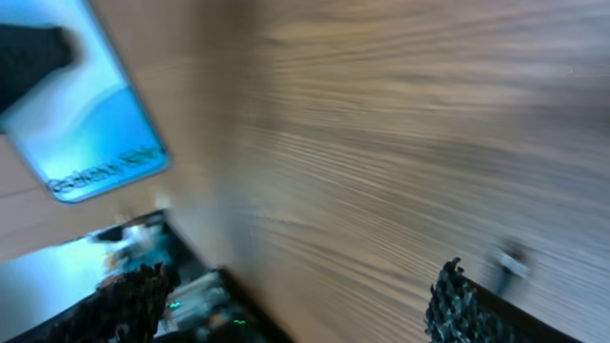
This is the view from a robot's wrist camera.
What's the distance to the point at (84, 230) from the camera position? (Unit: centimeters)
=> I'd say 83.1 cm.
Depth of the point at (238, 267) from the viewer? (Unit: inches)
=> It's about 19.1 in away.
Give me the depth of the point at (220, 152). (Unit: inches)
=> It's 15.5 in away.
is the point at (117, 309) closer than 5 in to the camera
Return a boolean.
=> True
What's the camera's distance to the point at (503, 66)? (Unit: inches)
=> 4.8 in or so.
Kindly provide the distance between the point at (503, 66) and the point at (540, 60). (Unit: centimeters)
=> 1.2 cm or so.
